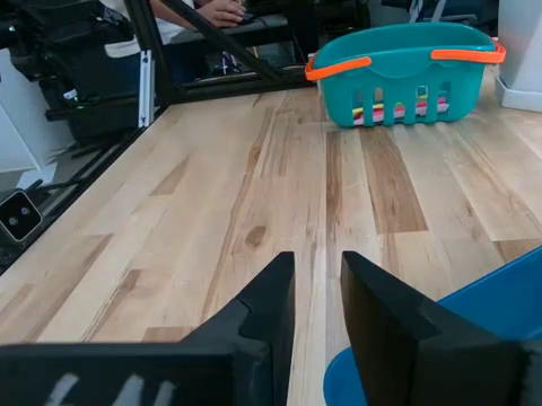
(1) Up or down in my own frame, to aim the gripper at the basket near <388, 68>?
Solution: Up
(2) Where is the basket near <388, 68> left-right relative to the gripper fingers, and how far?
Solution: Right by 11.2 cm
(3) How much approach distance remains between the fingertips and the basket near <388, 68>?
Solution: 37.4 cm
